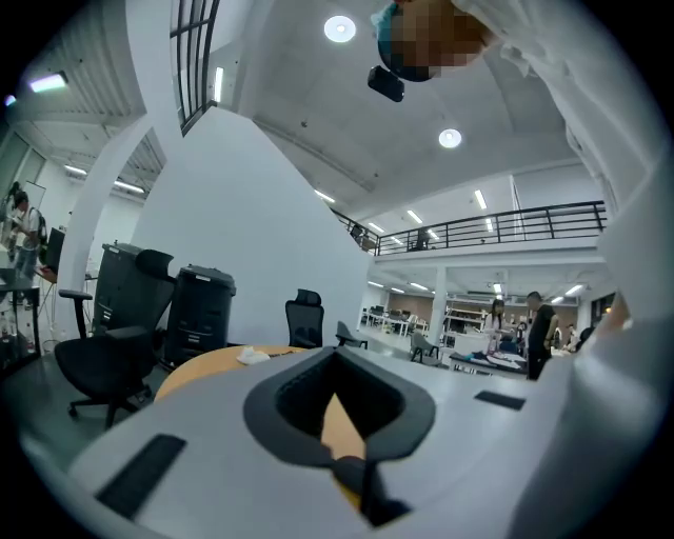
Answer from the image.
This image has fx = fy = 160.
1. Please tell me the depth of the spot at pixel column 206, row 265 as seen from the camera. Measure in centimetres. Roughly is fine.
156
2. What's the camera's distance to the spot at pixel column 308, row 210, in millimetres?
2394
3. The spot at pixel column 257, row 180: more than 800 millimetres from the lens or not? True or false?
True
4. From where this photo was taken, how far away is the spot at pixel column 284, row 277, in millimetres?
2181
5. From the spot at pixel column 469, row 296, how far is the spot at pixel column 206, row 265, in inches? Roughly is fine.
325
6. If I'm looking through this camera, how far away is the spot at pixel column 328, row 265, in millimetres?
2633
